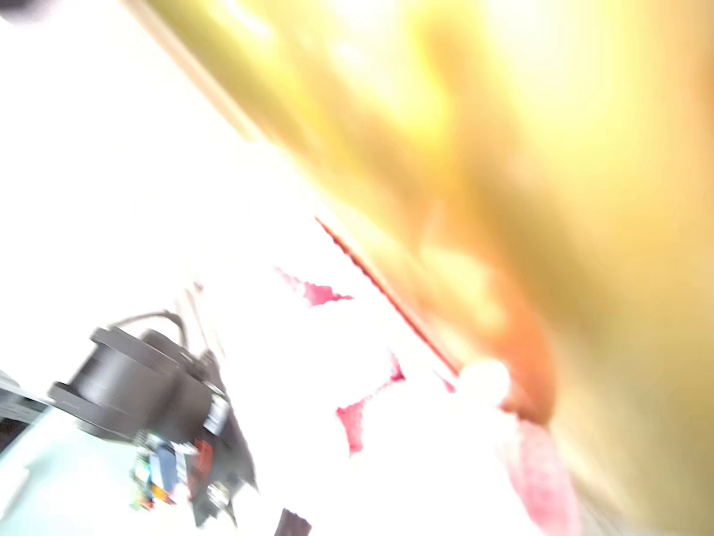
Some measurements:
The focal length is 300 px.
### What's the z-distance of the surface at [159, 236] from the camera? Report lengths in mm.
517 millimetres

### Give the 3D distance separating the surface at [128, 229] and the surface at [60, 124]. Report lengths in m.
0.161 metres

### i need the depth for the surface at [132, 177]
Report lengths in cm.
46.7 centimetres

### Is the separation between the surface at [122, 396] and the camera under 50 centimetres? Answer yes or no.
Yes

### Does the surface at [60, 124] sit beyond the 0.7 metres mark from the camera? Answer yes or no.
No

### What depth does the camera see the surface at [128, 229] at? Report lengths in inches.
19.1 inches

